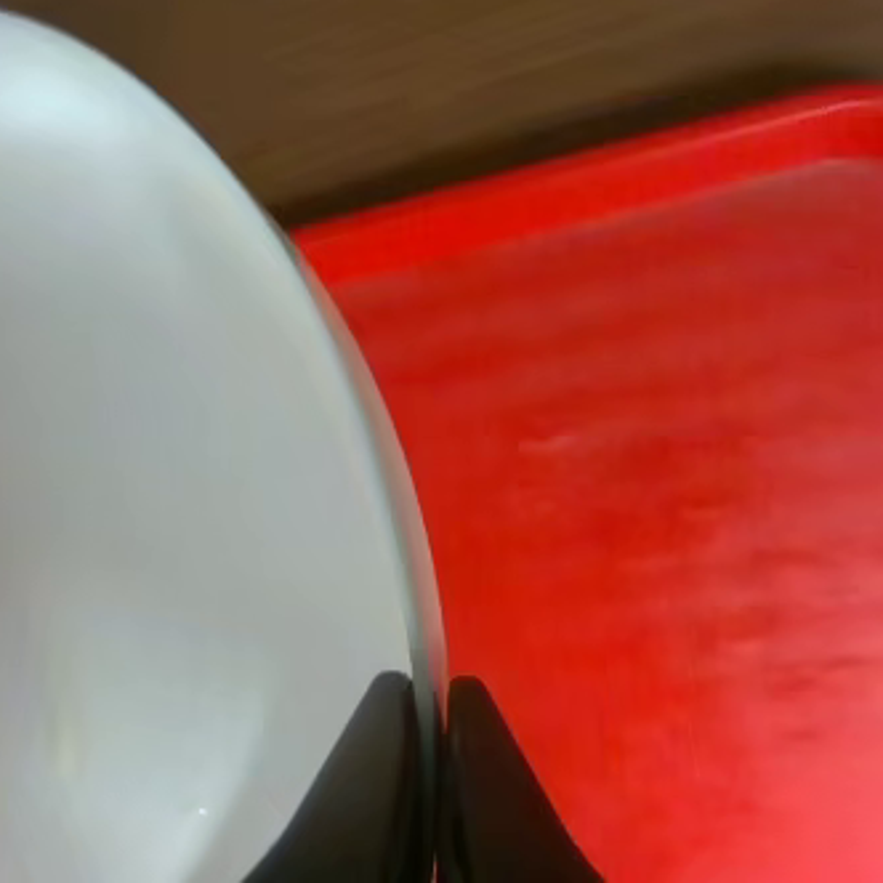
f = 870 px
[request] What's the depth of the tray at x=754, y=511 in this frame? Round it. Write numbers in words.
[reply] twenty-three centimetres
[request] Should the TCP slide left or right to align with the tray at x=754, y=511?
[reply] right
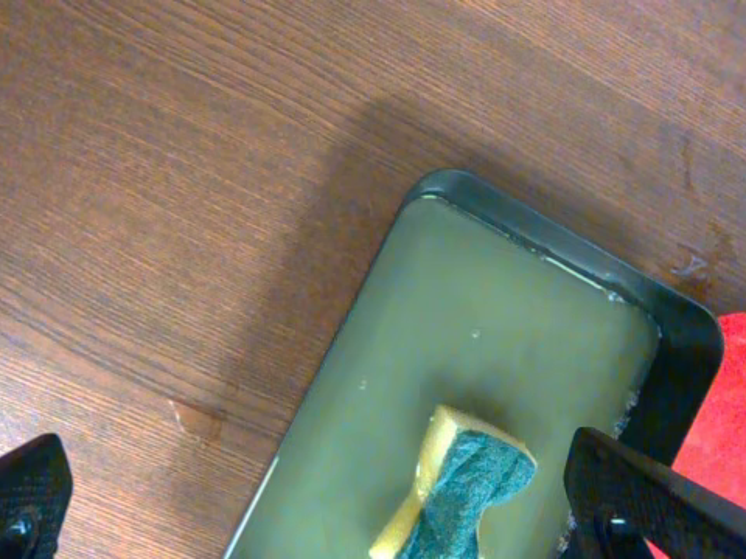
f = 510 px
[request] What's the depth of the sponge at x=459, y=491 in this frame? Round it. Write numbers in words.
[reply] twenty-six centimetres
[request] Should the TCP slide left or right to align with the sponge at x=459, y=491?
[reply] right
